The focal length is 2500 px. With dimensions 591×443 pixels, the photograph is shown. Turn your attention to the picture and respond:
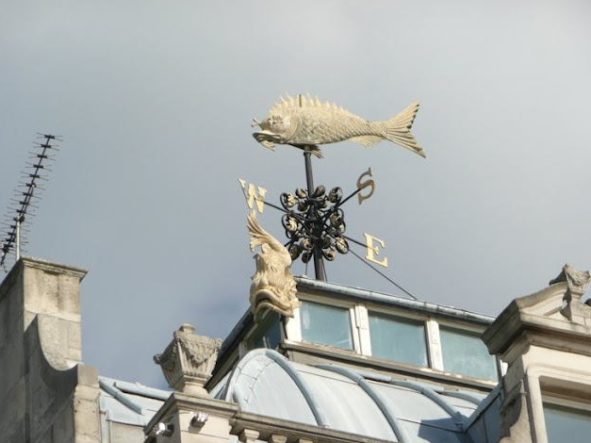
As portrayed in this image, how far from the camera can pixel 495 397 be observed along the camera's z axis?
34948mm

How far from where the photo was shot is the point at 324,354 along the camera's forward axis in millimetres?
39536

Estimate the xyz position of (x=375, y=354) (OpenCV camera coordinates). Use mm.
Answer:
(1289, 2146, 40256)

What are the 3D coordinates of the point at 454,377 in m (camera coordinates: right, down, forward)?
(2.59, 2.54, 40.67)

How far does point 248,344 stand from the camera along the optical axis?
40564 millimetres

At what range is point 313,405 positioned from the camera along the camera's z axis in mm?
34224

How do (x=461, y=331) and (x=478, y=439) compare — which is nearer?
(x=478, y=439)

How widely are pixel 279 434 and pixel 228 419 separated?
36.1 inches

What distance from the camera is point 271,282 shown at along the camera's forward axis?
39.1 m

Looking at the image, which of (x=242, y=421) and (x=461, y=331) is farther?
(x=461, y=331)

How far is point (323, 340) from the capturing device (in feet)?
131

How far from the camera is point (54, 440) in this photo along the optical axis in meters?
34.0

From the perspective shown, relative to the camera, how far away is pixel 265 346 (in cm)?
4041

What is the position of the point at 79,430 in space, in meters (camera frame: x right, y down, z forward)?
(-2.88, 2.78, 33.34)

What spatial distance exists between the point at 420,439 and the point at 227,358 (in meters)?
7.03

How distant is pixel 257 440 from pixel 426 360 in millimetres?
9509

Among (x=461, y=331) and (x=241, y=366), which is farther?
(x=461, y=331)

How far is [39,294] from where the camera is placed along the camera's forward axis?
1411 inches

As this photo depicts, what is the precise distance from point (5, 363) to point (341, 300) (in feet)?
21.9

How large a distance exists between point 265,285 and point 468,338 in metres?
4.53

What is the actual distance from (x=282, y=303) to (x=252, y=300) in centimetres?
59
